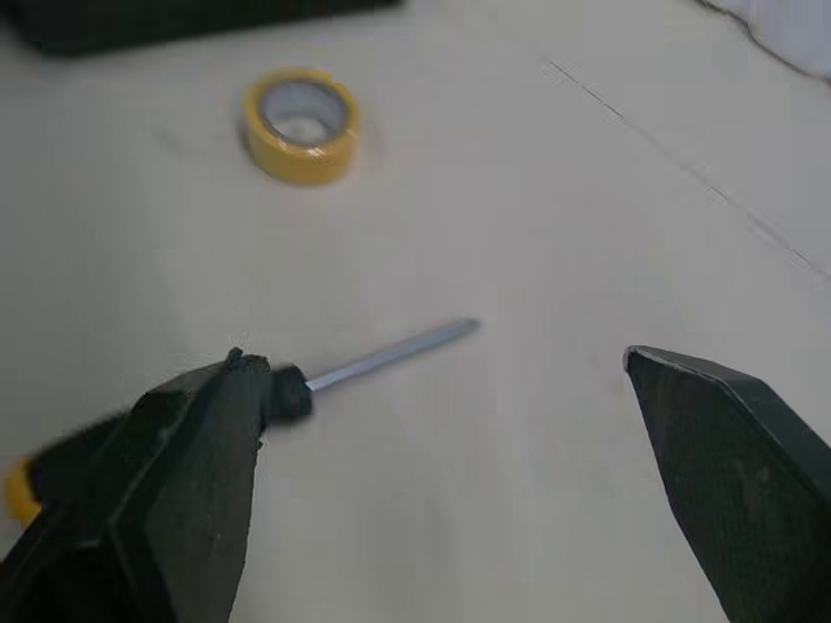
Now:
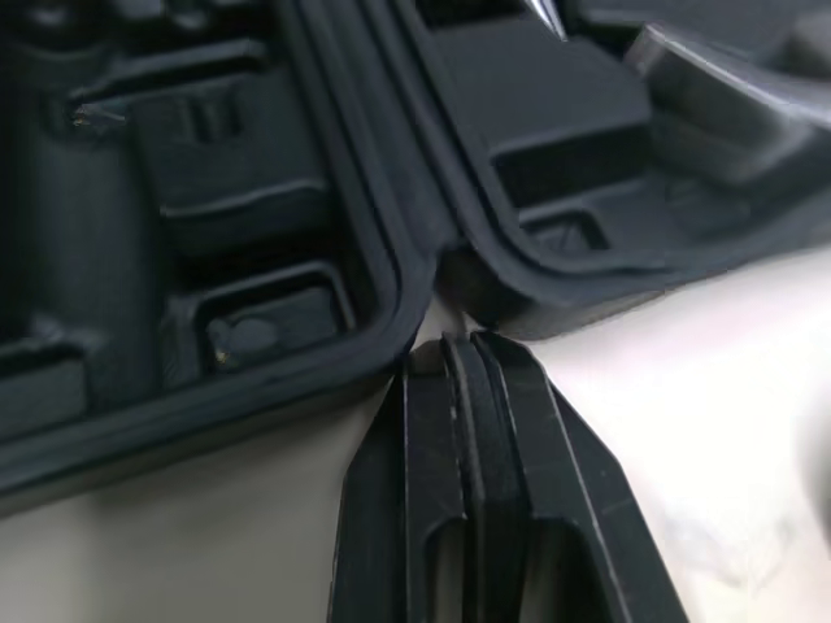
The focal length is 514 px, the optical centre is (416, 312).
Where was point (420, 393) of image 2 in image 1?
on the gripper
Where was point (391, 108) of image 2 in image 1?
out of view
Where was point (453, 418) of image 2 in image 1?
out of view
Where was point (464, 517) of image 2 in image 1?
out of view
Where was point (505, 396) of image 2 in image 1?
out of view
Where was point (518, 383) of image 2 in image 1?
on the gripper
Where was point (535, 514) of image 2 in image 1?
out of view
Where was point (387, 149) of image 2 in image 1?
out of view
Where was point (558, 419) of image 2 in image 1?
on the gripper
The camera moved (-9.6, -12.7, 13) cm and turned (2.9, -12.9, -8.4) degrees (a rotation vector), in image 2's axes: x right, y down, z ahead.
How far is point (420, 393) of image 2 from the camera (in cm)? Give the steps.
Same point in image 1: it moves with the camera, so can't triangulate
Depth by eye ≈ 7.2 cm
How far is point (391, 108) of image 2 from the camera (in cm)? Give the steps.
Same point in image 1: out of view, so can't triangulate
Depth by eye ≈ 9.4 cm
